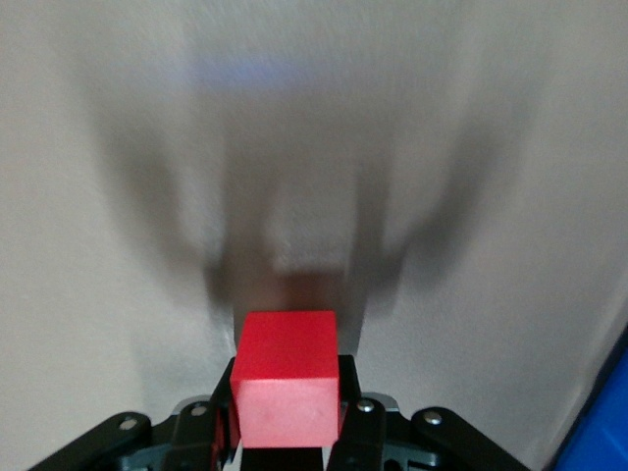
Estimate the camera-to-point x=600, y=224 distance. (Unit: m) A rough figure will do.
0.14 m
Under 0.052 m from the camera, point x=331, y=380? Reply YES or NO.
NO
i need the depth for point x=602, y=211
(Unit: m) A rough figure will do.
0.14 m
